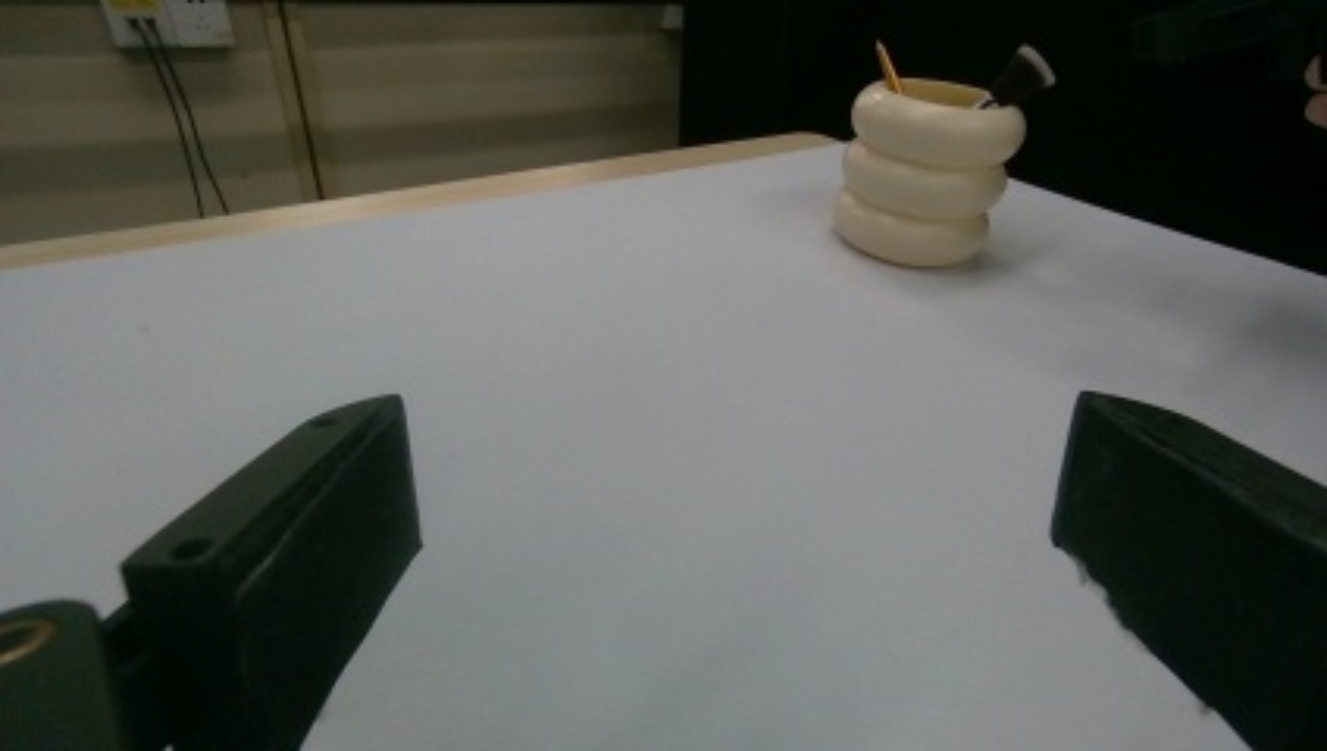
If someone looks at this photo as it is, which side, left or right, should they search for the cup?
(1) left
(2) right

(2) right

Tap the wall socket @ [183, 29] on its side nearest the cup. Does it scoot right or left as the camera sees it?
(1) left
(2) right

(1) left

Should someone behind the camera, looking the same way, grab the wall socket with their right or left hand to avoid reaching across their body?
(1) right
(2) left

(2) left

Would it be accurate to say the cup is farther from the camera than the wall socket?
(1) no
(2) yes

(1) no

If a lamp at the camera lit two equally pale objects, which would get less light, the cup or the wall socket?
(1) the wall socket
(2) the cup

(1) the wall socket

If objects in the photo were listed from top to bottom, which of the cup or the wall socket would come earlier?
(1) the wall socket
(2) the cup

(1) the wall socket

